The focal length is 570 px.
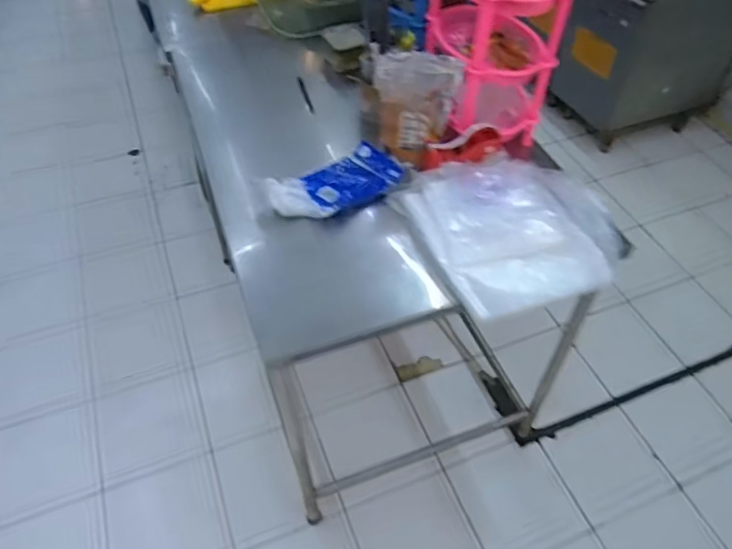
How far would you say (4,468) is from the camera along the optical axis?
165.3cm

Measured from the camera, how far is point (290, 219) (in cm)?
106.1

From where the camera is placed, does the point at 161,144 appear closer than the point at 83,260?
No

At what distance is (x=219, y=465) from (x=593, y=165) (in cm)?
184.5

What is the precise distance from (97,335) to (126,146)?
0.92 meters

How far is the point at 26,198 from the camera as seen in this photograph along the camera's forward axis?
2.23 meters

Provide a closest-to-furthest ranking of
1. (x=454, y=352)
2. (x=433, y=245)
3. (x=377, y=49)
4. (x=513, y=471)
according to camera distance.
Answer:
(x=433, y=245), (x=377, y=49), (x=513, y=471), (x=454, y=352)

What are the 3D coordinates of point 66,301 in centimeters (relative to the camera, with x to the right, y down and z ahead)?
(-108.3, 9.5, 208.6)

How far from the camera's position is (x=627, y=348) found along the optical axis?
78.77 inches

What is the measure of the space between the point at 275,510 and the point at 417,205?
0.97 meters

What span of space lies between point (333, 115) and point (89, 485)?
1.43m

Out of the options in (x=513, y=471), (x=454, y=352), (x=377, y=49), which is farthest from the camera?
(x=454, y=352)

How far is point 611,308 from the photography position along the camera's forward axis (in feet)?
6.76

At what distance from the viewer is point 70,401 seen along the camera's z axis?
1.84 m

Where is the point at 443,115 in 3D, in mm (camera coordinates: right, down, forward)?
(152, -312, 1101)

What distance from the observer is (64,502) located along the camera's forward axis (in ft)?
5.30

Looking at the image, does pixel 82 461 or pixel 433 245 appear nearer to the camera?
pixel 433 245

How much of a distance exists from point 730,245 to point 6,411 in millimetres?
2617

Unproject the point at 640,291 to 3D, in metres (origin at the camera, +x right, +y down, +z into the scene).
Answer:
(1.014, 0.063, 2.063)

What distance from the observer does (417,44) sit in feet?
4.02

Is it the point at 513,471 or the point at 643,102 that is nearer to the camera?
the point at 513,471

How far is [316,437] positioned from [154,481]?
0.47m

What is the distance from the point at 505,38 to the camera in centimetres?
112.0
